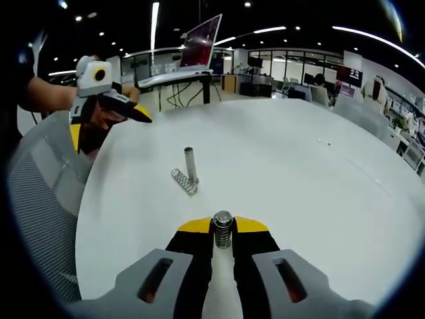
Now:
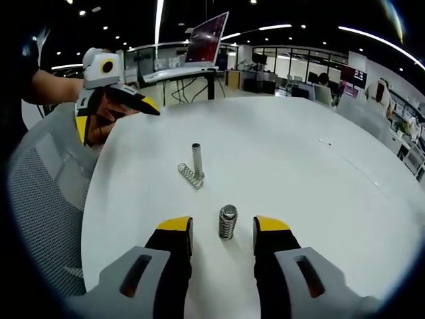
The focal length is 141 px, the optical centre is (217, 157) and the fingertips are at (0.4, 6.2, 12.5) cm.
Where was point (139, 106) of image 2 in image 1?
[132, 114]
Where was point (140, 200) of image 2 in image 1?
[134, 206]
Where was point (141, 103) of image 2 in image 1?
[133, 111]
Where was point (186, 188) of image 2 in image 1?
[180, 194]
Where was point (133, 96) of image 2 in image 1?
[125, 103]
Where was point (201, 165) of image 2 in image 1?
[195, 170]
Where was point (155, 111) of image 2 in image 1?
[147, 119]
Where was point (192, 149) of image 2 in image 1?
[185, 153]
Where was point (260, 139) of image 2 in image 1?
[256, 142]
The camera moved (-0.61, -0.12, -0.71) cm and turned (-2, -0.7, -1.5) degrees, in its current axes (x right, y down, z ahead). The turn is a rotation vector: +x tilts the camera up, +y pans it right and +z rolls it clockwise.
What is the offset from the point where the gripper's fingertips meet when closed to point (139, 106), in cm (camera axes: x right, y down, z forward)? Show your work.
In image 1: (132, 114)
Lens distortion: too large to triangulate
Depth by eye ≈ 22.1 cm
Right of the camera ≈ -14.4 cm
Down from the camera ≈ -9.3 cm
Offset = (right, down, depth) - fingertips = (-14.4, -9.3, 22.1) - (0.4, 6.2, 12.5) = (-14.8, -15.5, 9.6) cm
Between the fingers? no
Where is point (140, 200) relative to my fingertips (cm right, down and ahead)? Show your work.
In image 1: (134, 206)
Lens distortion: too large to triangulate
Depth by eye ≈ 17.8 cm
Right of the camera ≈ -11.3 cm
Down from the camera ≈ 6.3 cm
Offset = (right, down, depth) - fingertips = (-11.3, 6.3, 17.8) - (0.4, 6.2, 12.5) = (-11.7, 0.1, 5.3) cm
Between the fingers? no
